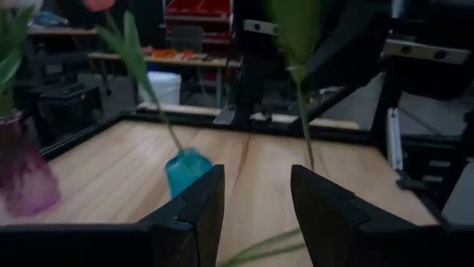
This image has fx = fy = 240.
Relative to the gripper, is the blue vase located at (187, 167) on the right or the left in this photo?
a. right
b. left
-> b
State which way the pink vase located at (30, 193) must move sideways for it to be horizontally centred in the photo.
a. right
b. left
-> a
